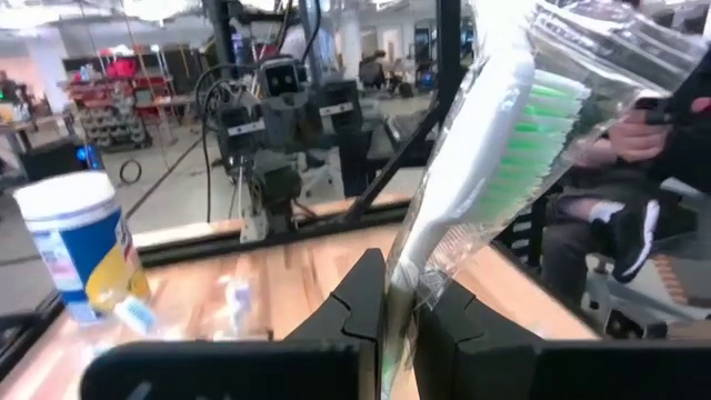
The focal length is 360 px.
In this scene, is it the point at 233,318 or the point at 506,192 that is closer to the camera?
the point at 506,192

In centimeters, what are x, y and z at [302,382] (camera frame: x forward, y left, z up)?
(3.6, 0.6, -1.8)

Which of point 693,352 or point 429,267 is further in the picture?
point 429,267

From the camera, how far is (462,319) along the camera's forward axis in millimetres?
65

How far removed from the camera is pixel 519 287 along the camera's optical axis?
21.77 inches

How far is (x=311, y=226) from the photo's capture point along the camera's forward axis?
29.88 inches

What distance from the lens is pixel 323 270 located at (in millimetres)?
634

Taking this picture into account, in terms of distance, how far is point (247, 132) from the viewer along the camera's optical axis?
1.552 ft

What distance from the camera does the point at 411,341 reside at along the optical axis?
85 millimetres

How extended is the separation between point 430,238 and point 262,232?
0.65 metres

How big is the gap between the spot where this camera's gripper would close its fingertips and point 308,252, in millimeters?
602

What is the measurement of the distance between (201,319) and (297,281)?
156mm

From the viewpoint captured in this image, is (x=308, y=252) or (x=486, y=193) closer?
(x=486, y=193)

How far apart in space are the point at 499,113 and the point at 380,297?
1.69 inches

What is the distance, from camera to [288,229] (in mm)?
716

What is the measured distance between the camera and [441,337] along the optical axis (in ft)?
0.21

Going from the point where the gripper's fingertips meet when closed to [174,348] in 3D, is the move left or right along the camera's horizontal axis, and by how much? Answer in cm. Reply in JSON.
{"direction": "left", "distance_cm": 2.8}

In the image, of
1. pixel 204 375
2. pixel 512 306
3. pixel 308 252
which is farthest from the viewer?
pixel 308 252

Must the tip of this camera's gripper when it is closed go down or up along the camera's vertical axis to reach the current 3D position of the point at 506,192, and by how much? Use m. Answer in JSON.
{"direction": "up", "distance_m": 0.021}

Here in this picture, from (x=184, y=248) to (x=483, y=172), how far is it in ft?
2.47

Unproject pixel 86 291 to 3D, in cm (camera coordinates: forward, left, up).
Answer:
(50.8, 38.9, -12.7)

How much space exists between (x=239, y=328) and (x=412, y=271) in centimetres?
49.7

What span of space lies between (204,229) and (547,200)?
0.79 metres

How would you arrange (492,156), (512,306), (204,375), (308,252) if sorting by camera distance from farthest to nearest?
(308,252) → (512,306) → (492,156) → (204,375)

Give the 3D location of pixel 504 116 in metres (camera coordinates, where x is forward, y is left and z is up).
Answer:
(0.066, -0.027, 0.016)

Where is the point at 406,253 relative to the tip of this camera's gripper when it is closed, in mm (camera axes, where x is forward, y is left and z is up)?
(-29, 0, 8)

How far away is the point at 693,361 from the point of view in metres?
0.04
